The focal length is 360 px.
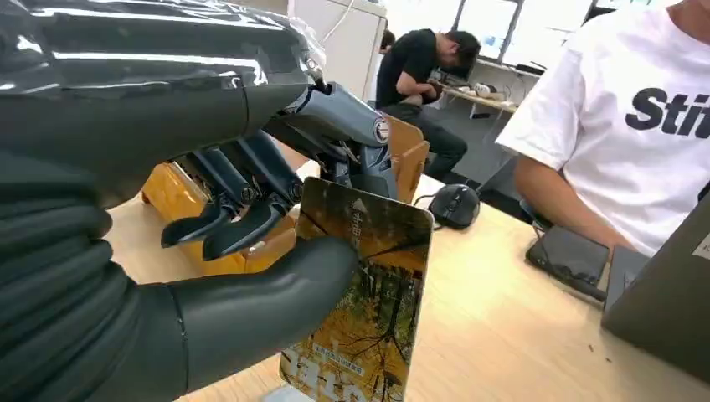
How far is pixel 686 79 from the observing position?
0.510m

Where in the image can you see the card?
[364,302]

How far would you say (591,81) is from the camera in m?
0.556
